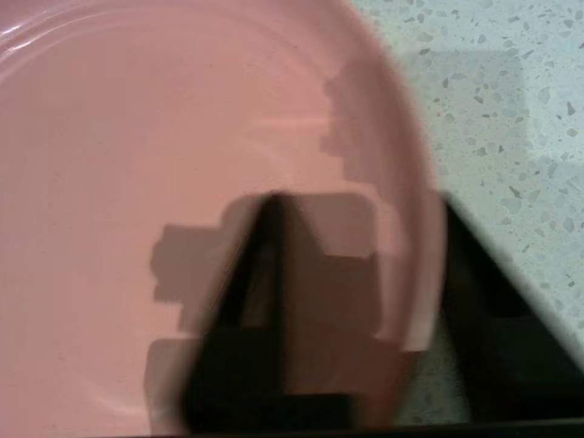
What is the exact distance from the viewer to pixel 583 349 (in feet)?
0.357

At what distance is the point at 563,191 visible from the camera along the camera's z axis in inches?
4.65

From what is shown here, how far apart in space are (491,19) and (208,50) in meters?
0.099

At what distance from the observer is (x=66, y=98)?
142 mm

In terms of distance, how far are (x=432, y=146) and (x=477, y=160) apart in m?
0.015

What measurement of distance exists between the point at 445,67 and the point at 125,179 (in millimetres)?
114

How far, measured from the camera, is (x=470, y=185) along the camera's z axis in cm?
12.3

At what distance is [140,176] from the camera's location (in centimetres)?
13.4

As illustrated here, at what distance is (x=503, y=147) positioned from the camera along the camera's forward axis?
123mm

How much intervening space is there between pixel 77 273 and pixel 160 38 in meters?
0.084

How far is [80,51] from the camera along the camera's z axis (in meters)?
0.144

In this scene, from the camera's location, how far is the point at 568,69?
0.410 ft

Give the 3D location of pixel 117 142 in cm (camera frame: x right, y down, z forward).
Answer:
(-5.9, -2.6, 13.8)

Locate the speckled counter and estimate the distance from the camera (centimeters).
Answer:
[570,151], 12.0 centimeters

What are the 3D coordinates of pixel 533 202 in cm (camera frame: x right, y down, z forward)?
(7.6, -0.5, 11.9)
